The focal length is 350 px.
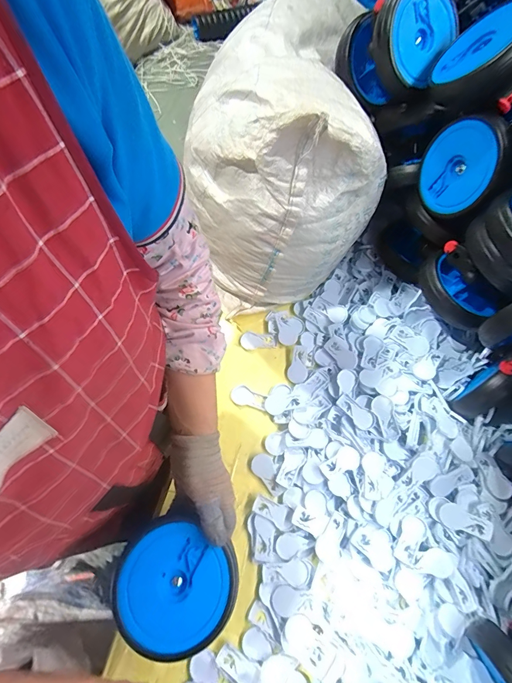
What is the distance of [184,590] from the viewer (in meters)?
0.381

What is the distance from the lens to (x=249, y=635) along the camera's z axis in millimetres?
452

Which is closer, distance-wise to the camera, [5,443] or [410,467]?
[5,443]

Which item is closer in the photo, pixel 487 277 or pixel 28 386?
pixel 28 386

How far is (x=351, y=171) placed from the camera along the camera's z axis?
1.401 feet

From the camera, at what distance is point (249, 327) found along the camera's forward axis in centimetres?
63.1

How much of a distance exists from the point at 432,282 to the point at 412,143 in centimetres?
27.0

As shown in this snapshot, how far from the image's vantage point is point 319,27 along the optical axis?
2.021ft

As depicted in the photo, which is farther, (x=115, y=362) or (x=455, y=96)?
(x=455, y=96)

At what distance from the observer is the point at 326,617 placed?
0.459 m

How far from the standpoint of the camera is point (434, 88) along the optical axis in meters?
0.468

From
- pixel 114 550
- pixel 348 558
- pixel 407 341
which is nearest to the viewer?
pixel 348 558

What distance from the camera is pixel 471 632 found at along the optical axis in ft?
1.313

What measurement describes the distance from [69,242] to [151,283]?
89 millimetres

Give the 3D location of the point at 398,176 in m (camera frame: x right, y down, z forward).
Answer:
(0.237, -0.274, 0.579)

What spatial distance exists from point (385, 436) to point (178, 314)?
36.4cm

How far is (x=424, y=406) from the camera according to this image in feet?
1.764

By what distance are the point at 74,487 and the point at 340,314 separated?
479 mm

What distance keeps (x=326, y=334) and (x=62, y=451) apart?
0.464 metres

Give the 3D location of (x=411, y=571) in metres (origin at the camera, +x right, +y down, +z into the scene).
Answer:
(0.209, 0.310, 0.468)

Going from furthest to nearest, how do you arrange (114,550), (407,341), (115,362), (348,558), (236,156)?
(114,550) > (407,341) > (348,558) > (236,156) > (115,362)

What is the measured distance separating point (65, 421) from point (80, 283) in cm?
9.9

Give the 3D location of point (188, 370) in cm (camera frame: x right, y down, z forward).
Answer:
(-7.6, 3.3, 39.6)
